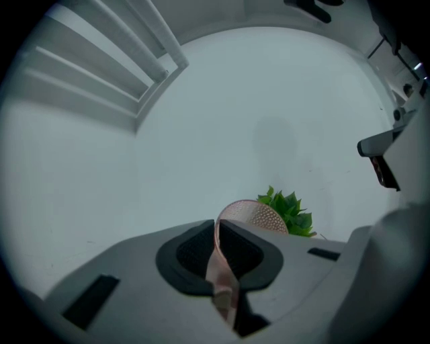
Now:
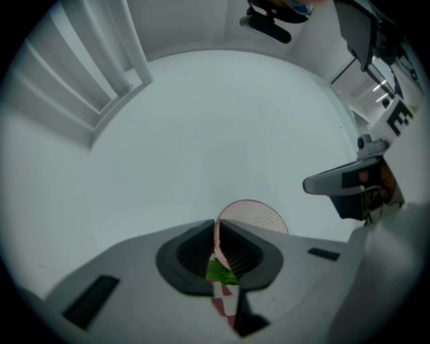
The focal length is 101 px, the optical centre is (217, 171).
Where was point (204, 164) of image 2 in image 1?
[257, 136]
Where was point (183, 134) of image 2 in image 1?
[233, 109]
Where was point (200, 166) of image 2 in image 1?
[253, 138]
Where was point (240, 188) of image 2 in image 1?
[291, 159]
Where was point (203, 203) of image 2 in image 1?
[256, 173]
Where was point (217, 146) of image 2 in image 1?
[267, 119]
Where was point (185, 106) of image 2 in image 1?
[229, 83]
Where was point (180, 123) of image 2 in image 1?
[228, 99]
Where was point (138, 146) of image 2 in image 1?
[188, 124]
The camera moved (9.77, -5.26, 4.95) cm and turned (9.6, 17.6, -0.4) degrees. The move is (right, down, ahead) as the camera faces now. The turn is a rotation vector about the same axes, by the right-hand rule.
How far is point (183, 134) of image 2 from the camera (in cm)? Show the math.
Match in image 1: (233, 109)
Lens distortion: too large to triangulate
Estimated depth ~ 47.4 cm
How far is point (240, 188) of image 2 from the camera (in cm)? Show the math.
Match in image 1: (291, 159)
Lens distortion: too large to triangulate
Estimated depth ~ 44.0 cm
